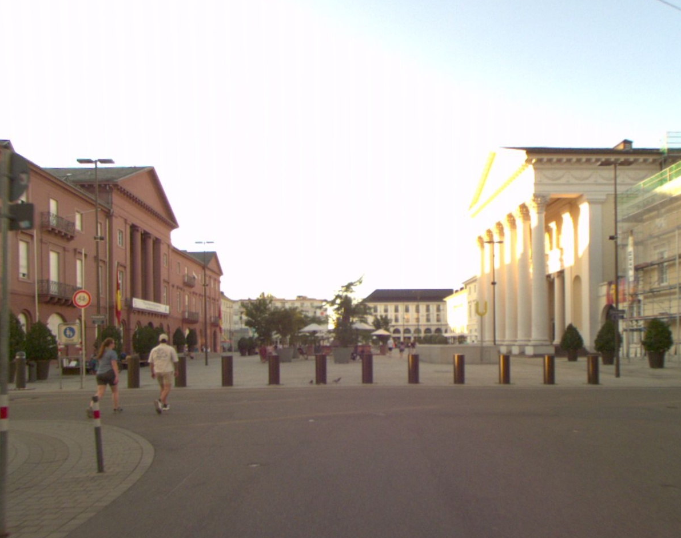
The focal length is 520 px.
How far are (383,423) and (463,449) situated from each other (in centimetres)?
266

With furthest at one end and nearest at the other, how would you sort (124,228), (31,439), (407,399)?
1. (124,228)
2. (407,399)
3. (31,439)

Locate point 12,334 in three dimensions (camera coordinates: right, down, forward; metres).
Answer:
(-13.30, 2.78, 21.44)

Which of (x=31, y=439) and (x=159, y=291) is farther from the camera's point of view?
(x=159, y=291)

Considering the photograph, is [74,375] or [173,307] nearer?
[74,375]

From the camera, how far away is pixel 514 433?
914cm

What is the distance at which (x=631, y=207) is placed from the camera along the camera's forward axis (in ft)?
132

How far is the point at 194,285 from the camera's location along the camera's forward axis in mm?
77213

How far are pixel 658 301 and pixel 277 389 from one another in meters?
34.0

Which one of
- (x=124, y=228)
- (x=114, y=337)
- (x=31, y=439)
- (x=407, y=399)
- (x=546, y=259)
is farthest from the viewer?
(x=124, y=228)

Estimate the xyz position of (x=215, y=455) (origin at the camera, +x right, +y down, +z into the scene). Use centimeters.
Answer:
(-188, 282, 755)

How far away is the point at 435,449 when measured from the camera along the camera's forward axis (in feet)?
25.3

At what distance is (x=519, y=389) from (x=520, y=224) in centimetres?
4024

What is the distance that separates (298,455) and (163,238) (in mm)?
60571

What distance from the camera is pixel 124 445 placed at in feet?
28.0

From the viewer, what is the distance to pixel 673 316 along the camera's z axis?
1347 inches

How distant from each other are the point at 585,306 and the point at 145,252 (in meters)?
49.5

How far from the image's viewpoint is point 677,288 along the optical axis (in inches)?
1397

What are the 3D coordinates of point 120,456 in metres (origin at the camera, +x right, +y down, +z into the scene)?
(-3.30, 2.84, 7.62)

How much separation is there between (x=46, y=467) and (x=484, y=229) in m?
63.5

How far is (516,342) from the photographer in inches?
2160

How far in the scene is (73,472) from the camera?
6806 millimetres
